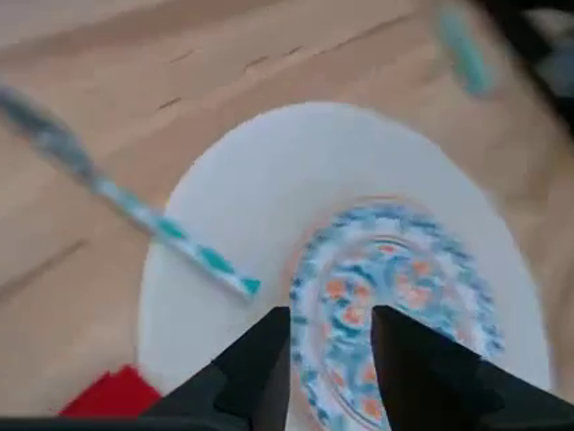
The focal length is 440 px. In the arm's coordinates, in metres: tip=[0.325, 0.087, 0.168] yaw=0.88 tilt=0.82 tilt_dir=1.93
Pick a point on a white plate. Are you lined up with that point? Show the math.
White plate: pixel (314, 156)
Where the gripper would land if it went straight down: (168, 368)
Gap right in the image ≈ 0.099 m
Gap up in the image ≈ 0.167 m
Image right, in the arm's axes = (cos(yaw), sin(yaw)) = (cos(0.88), sin(0.88)) = (0.637, 0.771)
Image up, in the arm's axes = (-sin(yaw), cos(yaw)) = (-0.771, 0.637)
Move = gap right × image right + gap up × image up = 0.099 × (0.637, 0.771) + 0.167 × (-0.771, 0.637) = (-0.066, 0.183) m
Target = tip + move = (0.325, 0.087) + (-0.066, 0.183) = (0.259, 0.270) m
Length of the move = √((-0.066)² + 0.183²) = 0.195 m
Lined up (within 0.02 m)? 0.195 ≥ 0.02, so no
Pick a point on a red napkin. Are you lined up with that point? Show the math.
Red napkin: pixel (119, 396)
Where the gripper would land if it went straight down: (168, 368)
Gap right in the image ≈ -0.026 m
Gap up in the image ≈ -0.016 m
Image right, in the arm's axes = (cos(yaw), sin(yaw)) = (cos(0.88), sin(0.88)) = (0.637, 0.771)
Image up, in the arm's axes = (-sin(yaw), cos(yaw)) = (-0.771, 0.637)
Move = gap right × image right + gap up × image up = -0.026 × (0.637, 0.771) + (-0.016) × (-0.771, 0.637) = (-0.004, -0.030) m
Target = tip + move = (0.325, 0.087) + (-0.004, -0.030) = (0.321, 0.057) m
Length of the move = √((-0.004)² + (-0.030)²) = 0.030 m
Lined up (within 0.02 m)? 0.030 ≥ 0.02, so no
